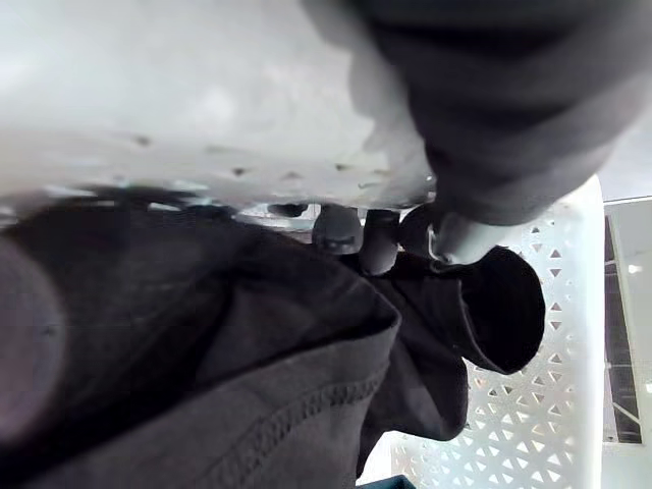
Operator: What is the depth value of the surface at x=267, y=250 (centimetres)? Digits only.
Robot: 8.7
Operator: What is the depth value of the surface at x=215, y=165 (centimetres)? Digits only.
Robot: 6.2
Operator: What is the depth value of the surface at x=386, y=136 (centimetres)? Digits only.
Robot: 6.2
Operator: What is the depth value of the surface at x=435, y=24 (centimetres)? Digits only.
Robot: 3.9
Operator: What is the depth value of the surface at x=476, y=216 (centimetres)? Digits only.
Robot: 6.9
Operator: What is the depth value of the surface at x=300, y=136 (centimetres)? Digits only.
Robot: 5.8
